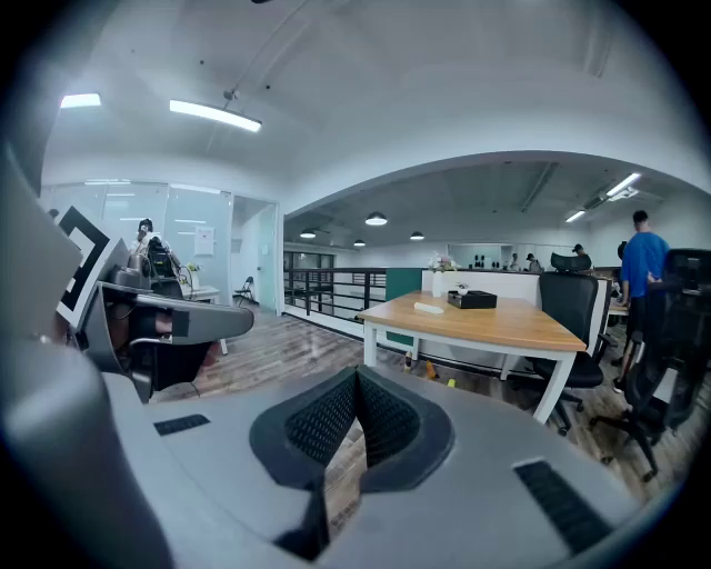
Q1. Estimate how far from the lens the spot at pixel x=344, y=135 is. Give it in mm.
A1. 2158 mm

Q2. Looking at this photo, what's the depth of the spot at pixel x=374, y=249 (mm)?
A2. 6409 mm

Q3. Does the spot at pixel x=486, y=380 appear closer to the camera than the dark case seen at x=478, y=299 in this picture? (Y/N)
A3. N

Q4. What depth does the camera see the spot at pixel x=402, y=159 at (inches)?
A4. 66.6 in

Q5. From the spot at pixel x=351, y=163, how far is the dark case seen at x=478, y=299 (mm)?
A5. 2375 mm

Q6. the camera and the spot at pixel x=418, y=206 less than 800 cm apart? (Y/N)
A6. Y

